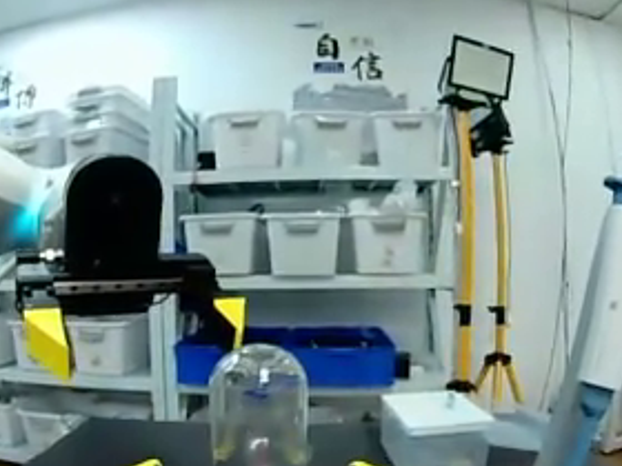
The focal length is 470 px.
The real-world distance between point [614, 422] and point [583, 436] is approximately 2.64 m.
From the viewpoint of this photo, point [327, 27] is 2.42 m away.
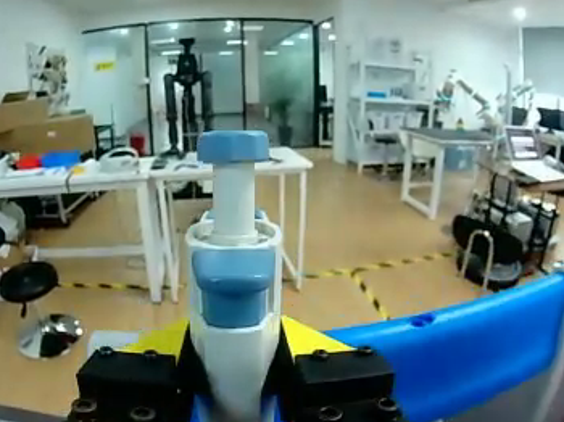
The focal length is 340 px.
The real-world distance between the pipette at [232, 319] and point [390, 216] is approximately 3.12 m.
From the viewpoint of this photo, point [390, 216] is 3.03 m away.
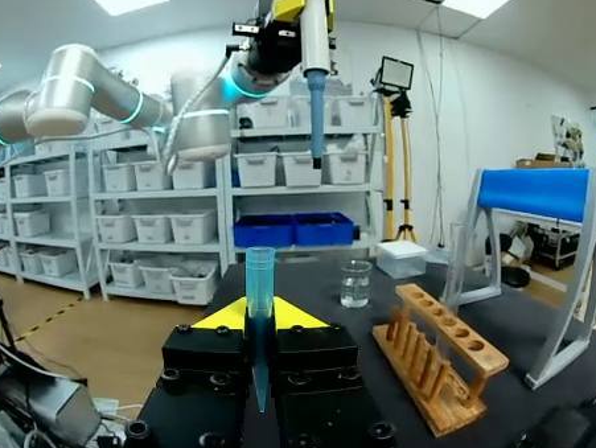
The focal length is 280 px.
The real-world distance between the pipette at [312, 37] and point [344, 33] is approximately 2.73 m.
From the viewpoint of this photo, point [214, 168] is 2.11 m away.
